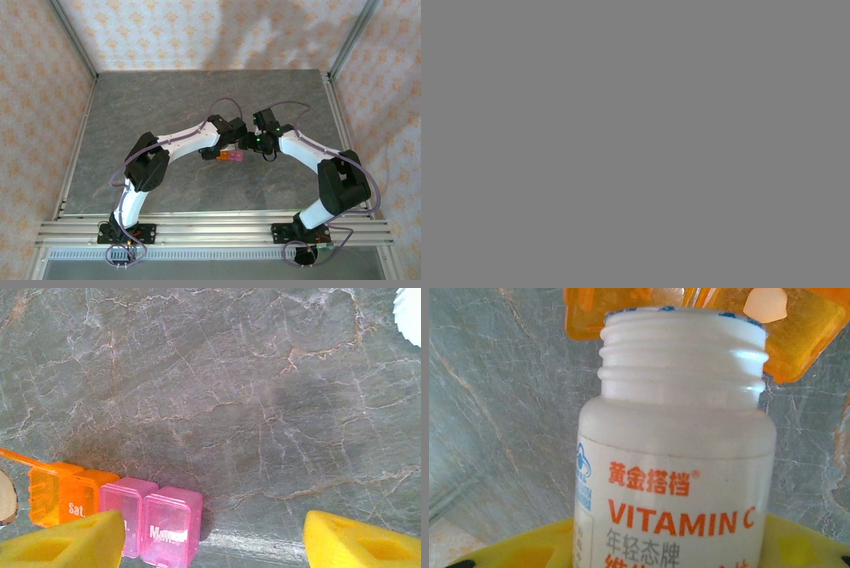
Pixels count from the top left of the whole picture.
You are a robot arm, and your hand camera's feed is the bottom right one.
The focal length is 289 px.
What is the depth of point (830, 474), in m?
0.13
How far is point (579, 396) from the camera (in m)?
0.17
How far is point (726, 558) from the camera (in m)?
0.06
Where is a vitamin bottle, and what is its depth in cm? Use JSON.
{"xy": [674, 482], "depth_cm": 5.1}
